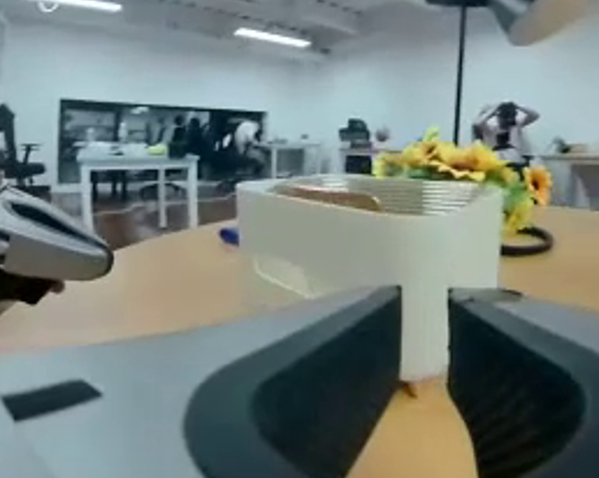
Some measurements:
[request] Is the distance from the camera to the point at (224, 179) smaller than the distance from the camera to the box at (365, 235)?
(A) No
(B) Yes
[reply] (A)
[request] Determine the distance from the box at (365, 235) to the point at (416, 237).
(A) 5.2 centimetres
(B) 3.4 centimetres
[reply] (B)
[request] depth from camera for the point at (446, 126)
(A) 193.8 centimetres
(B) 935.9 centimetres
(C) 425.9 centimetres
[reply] (C)
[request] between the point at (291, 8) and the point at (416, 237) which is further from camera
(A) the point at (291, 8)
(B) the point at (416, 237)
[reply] (A)
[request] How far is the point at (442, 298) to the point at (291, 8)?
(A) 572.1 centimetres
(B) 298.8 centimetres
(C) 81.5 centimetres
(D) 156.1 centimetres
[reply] (A)
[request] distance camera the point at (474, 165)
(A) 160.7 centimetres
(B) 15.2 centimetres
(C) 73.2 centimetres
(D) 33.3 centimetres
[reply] (D)
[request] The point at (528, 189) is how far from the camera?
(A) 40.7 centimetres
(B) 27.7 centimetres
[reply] (B)
